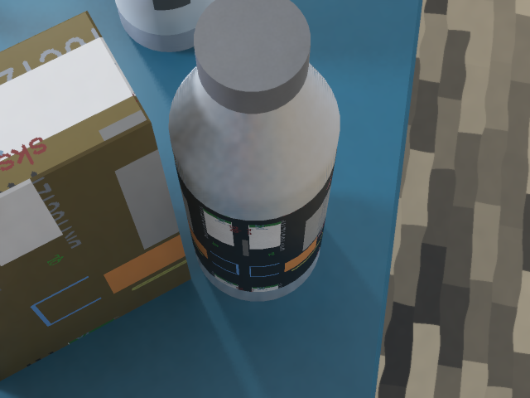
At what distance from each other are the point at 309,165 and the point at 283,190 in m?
0.010

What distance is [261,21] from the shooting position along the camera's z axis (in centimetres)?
26.0

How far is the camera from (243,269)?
0.363m

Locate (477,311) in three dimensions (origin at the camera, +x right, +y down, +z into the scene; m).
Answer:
(0.267, 0.141, 1.266)

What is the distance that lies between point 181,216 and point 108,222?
0.108 m

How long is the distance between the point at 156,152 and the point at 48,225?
0.125 feet

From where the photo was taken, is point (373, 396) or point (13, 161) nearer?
point (13, 161)

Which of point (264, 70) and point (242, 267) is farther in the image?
point (242, 267)

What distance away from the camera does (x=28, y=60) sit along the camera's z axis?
0.271m

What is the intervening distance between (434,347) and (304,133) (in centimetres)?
100.7

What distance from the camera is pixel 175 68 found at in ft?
1.448

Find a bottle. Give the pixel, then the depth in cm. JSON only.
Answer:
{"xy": [254, 148], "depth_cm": 28.0}

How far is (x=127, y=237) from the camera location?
33.0cm

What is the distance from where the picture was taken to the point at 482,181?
4.353ft

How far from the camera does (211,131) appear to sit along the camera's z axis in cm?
28.1

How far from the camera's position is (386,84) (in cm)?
43.9

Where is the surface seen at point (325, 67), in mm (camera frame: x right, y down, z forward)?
(27, -57, 442)

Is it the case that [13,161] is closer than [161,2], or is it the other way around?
[13,161]
